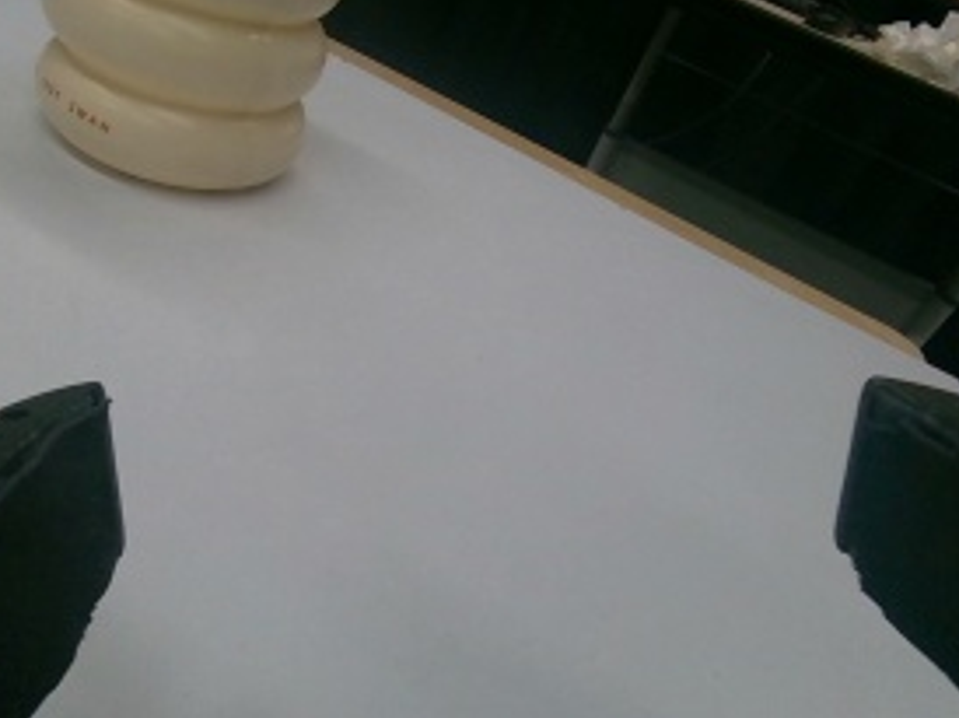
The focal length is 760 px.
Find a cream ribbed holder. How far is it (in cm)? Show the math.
Position in the image: (183, 57)
Endpoints: (40, 63), (323, 63)
Span in pixels = 323 − 40 = 283 px
Real span ≈ 10.2 cm
Distance from the camera = focal length × real span ÷ span in pixels = 760 × 10.2 ÷ 283 = 27.4 cm
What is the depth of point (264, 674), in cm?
15.2
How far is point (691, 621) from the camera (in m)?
0.20
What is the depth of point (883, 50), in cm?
112.2
